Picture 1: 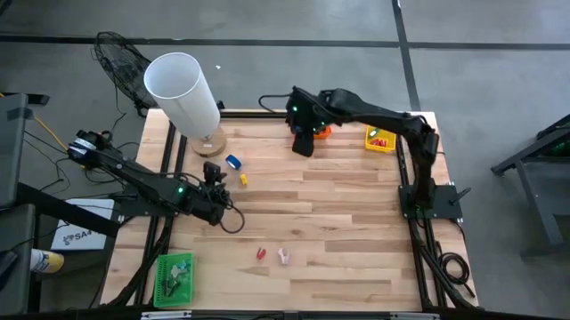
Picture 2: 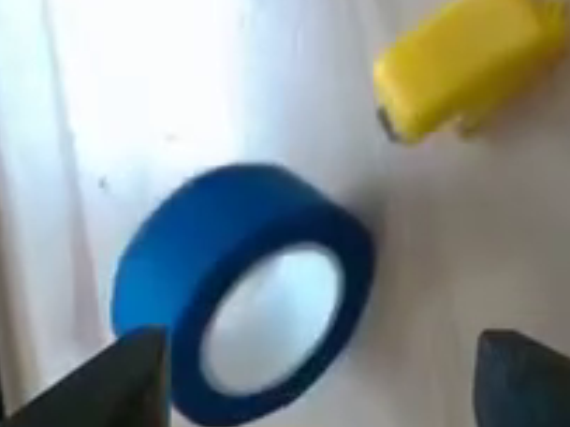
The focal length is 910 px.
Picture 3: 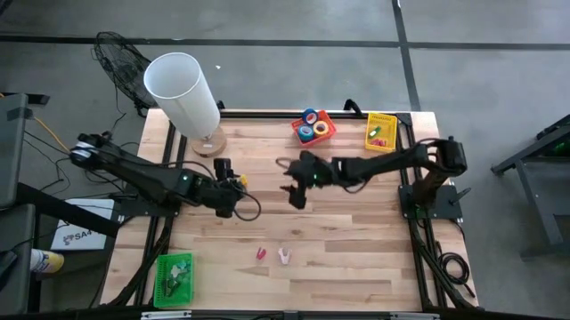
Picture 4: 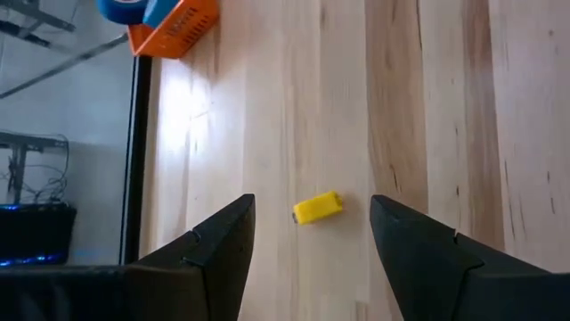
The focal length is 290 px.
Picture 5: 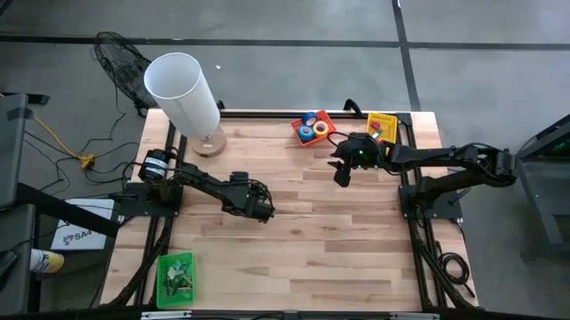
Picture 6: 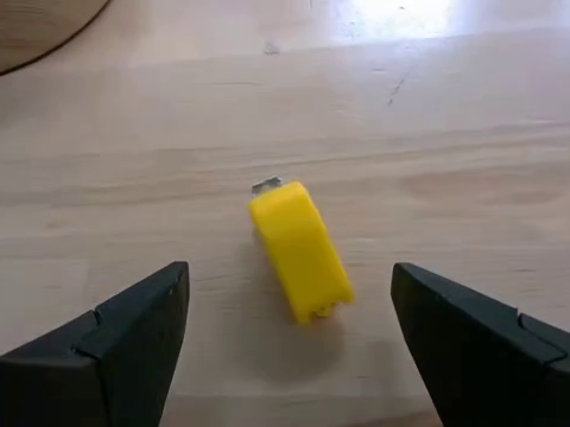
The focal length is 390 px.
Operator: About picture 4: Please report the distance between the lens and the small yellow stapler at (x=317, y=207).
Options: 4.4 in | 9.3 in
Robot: 9.3 in
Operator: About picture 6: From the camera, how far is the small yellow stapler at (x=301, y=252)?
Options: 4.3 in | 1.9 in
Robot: 4.3 in
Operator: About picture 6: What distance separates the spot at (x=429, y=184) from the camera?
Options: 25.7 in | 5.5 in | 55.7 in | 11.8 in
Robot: 5.5 in
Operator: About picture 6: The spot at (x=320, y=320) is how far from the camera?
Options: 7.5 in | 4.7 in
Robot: 4.7 in
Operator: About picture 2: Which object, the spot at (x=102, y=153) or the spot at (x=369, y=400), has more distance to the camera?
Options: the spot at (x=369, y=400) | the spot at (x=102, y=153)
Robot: the spot at (x=102, y=153)
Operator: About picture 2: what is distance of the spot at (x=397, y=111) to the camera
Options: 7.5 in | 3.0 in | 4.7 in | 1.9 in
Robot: 7.5 in
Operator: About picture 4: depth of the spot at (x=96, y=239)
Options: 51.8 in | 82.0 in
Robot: 82.0 in
